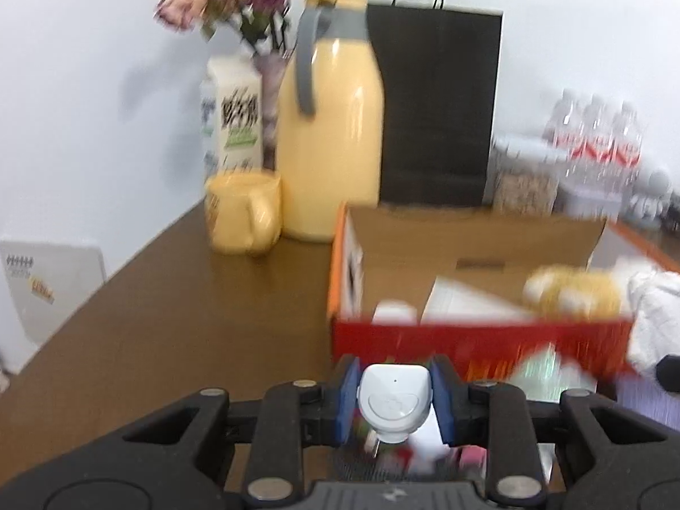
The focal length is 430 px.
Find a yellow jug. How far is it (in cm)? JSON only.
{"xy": [331, 136], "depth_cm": 48.7}
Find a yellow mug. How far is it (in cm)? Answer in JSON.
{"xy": [240, 219], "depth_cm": 47.0}
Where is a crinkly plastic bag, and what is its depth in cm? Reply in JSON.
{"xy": [542, 375], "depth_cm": 24.0}
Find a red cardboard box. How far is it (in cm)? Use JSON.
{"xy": [456, 341], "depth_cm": 26.0}
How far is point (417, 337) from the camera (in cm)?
25.6
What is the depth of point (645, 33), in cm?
64.2
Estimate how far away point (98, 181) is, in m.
0.76
